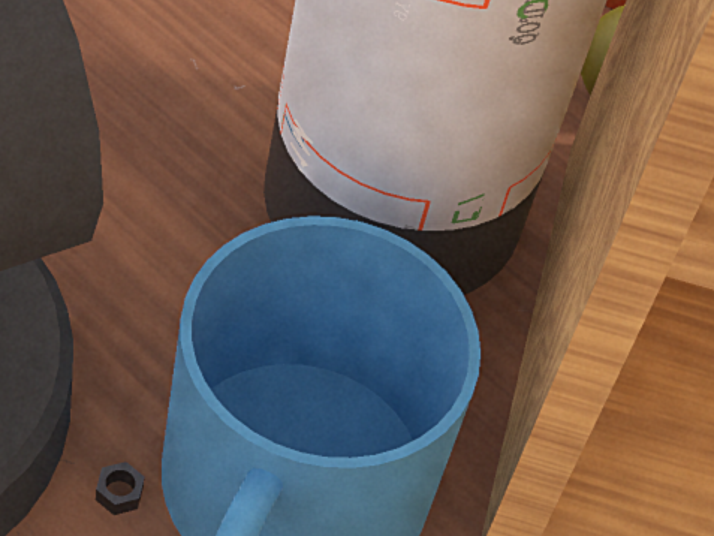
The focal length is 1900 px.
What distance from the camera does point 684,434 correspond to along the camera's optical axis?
0.582m

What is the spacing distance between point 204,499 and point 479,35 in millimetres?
148

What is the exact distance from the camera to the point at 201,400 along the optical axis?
494 millimetres

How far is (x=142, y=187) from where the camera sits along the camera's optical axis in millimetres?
625

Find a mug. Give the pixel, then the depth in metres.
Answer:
(313, 382), 0.585 metres

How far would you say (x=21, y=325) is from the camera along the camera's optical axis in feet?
1.786

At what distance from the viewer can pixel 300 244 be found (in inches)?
21.16

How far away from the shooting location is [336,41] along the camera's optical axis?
1.762ft

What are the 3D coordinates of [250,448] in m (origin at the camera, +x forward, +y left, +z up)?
(0.489, 0.027, -0.047)

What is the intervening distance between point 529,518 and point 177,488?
0.100 metres

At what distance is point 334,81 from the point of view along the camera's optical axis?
21.56 inches

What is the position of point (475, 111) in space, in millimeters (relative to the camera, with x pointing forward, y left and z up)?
(538, -33, 44)

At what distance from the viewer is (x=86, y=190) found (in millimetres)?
447

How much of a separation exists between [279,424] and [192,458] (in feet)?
0.200

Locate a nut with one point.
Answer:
(120, 475)
